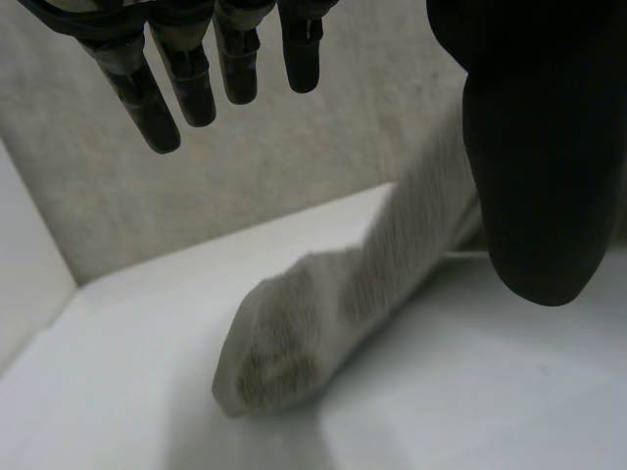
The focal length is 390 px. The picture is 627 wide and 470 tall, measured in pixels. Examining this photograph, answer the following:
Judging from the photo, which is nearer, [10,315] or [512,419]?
[512,419]

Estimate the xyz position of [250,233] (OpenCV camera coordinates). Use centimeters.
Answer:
(-11.0, -0.8, 66.1)

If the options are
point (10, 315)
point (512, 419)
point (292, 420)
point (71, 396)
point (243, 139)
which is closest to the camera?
point (512, 419)

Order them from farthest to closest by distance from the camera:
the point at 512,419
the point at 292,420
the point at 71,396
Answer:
the point at 71,396 > the point at 292,420 > the point at 512,419

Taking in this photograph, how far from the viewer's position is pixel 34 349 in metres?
0.460

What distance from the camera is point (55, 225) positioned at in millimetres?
602

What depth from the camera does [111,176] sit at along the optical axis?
0.606m

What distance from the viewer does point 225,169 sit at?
0.651 meters

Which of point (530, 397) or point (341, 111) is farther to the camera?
point (341, 111)

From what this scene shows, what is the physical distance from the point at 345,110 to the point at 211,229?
31.5 centimetres

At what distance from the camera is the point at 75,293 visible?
60.4 cm

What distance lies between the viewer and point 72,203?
60.0 centimetres

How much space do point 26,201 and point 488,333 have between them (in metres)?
0.629

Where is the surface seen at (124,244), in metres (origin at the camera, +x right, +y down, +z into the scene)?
(-0.316, 0.010, 0.638)

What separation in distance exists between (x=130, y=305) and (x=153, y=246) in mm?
164

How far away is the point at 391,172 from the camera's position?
2.399 ft

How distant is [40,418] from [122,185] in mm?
378

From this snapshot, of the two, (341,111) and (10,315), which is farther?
(341,111)

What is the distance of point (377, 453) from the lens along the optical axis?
225 mm

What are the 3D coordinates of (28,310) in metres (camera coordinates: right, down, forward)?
(-0.370, 0.094, 0.493)

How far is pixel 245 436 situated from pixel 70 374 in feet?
0.782

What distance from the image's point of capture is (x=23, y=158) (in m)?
0.567

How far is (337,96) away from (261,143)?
0.157 meters
